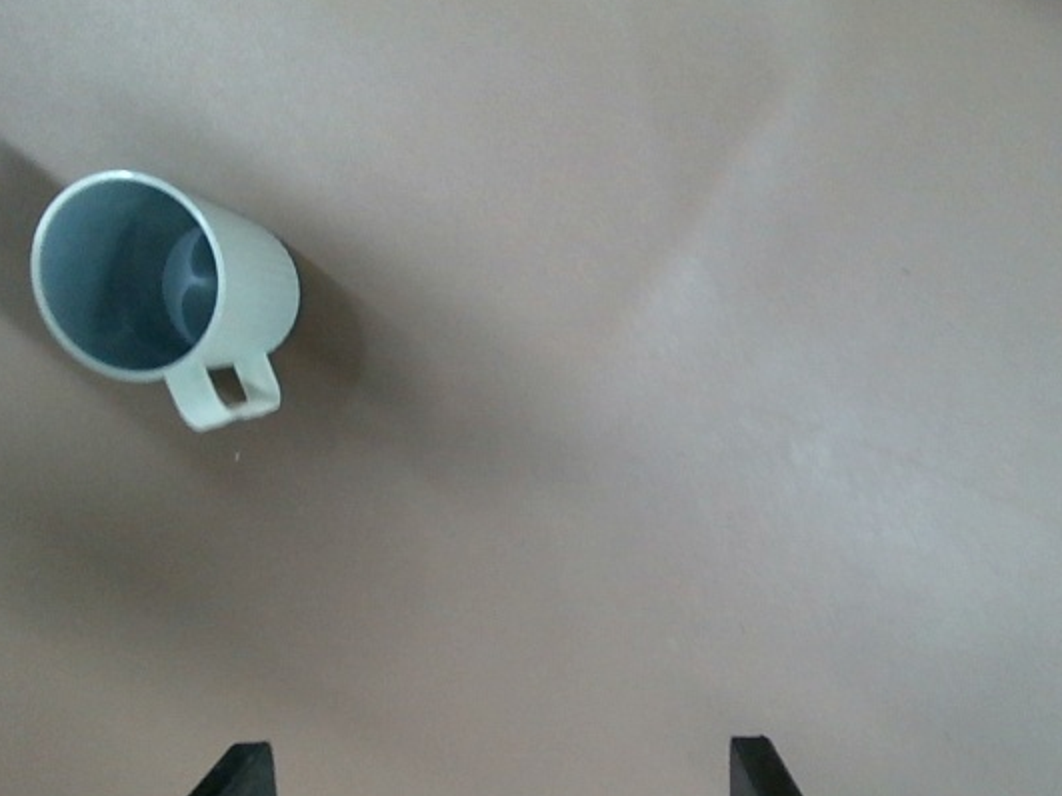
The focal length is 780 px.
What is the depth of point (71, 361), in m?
0.412
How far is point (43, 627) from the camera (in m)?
0.438
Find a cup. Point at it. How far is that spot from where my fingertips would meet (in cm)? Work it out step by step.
Where the fingertips would meet: pixel (506, 750), depth ≈ 16.4 cm
Cup: pixel (159, 285), depth ≈ 38.3 cm
Forward = object depth − fingertip depth = 38.3 − 16.4 = 21.9 cm
Right of the fingertips ≈ -18.8 cm
Down from the fingertips ≈ -15.2 cm
Distance = √(forward² + right² + down²) = √(21.9² + (-18.8)² + (-15.2)²) = 32.6 cm
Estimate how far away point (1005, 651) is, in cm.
42.4
